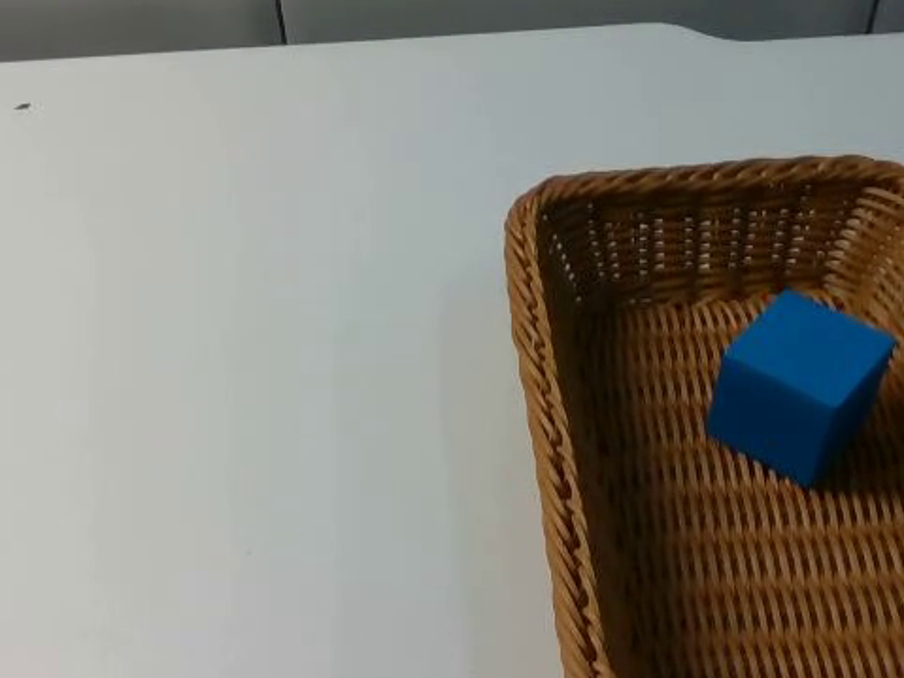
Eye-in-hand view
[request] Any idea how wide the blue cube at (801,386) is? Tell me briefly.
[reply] 0.066 meters or so.
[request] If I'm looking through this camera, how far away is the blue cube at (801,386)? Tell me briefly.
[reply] 0.458 meters from the camera.
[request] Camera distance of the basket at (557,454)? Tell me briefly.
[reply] Roughly 0.439 meters.
